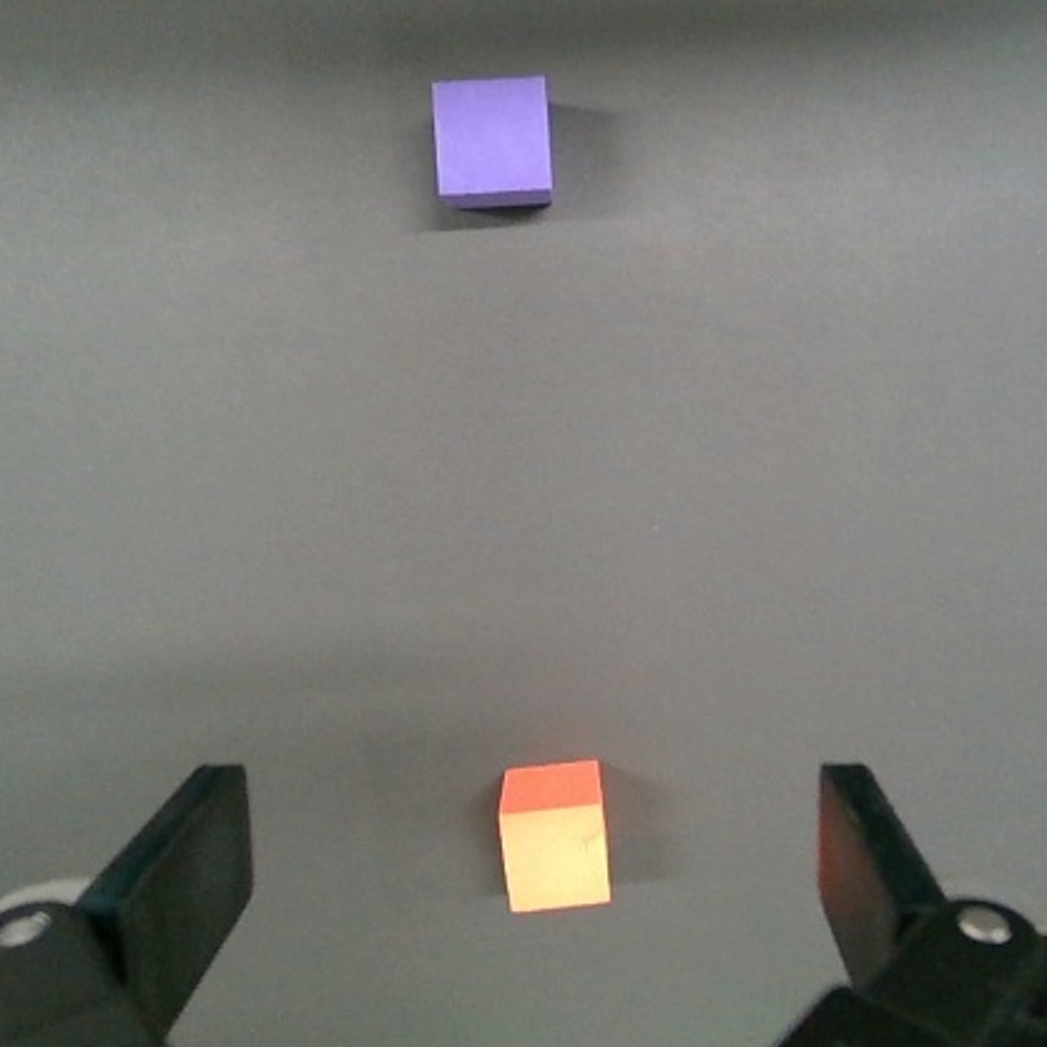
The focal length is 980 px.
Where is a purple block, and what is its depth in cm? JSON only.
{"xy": [493, 136], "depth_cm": 52.9}
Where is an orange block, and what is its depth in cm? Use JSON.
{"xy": [551, 834], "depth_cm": 57.7}
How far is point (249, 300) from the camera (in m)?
0.593
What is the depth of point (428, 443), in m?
0.604
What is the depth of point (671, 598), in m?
0.618
